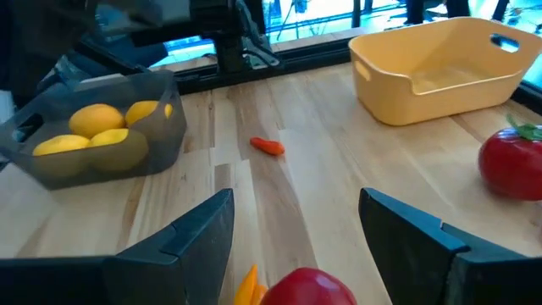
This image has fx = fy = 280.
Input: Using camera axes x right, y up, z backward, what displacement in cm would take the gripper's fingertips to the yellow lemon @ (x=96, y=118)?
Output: (-25.0, 6.6, -25.3)
